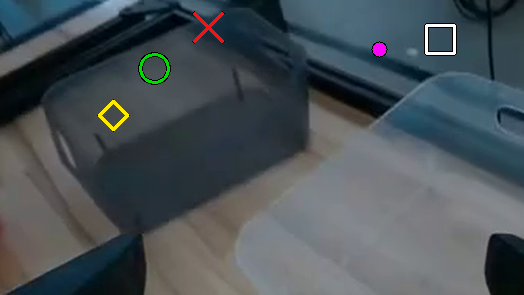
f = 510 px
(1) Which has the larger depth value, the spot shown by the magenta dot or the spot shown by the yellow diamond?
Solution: spot shown by the magenta dot
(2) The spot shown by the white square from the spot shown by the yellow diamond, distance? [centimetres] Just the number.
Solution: 185.9
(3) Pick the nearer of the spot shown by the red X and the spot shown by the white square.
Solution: spot shown by the red X
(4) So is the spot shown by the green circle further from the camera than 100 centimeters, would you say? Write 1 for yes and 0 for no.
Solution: 0
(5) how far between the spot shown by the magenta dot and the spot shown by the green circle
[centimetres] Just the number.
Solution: 176.7
